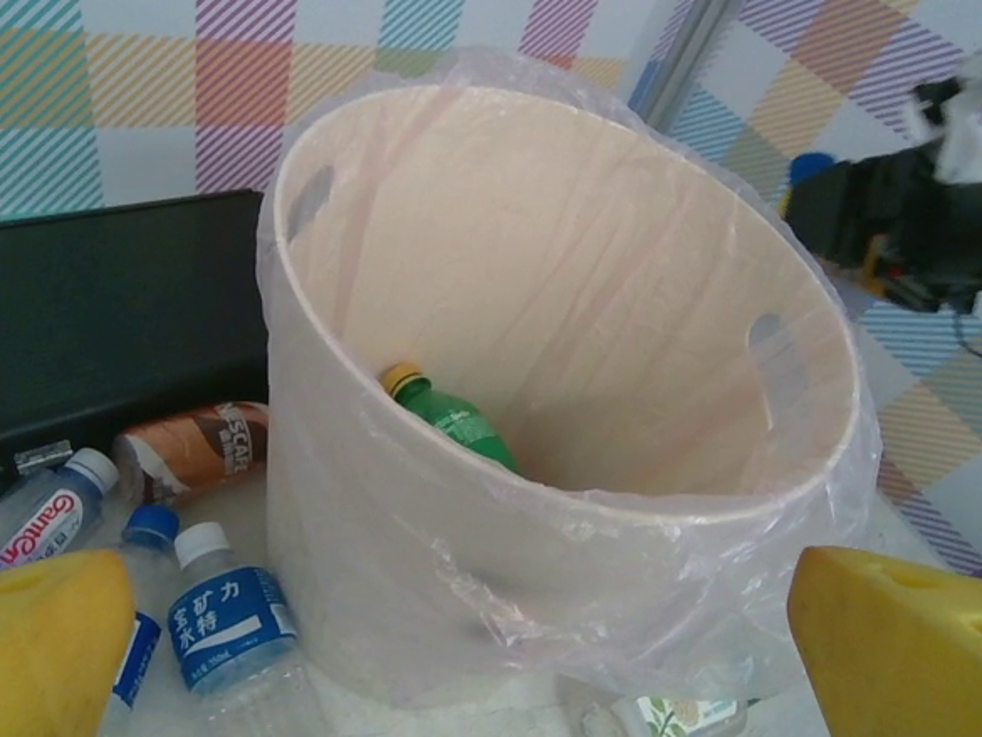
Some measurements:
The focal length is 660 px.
Horizontal position check: is the green bottle right or left of the blue cap at (158, 519) in the image?
1. right 2. left
1.
When the bin at (480, 224) is moved to the blue cap at (158, 519), is the motion up or down in the image?
1. down 2. up
1.
In comparison with the bin at (480, 224), is the blue cap at (158, 519) positioned left or right in the photo?
1. right 2. left
2.
As seen in the frame, should the bin at (480, 224) be carried up or down to reach the green bottle?
1. down 2. up
1.
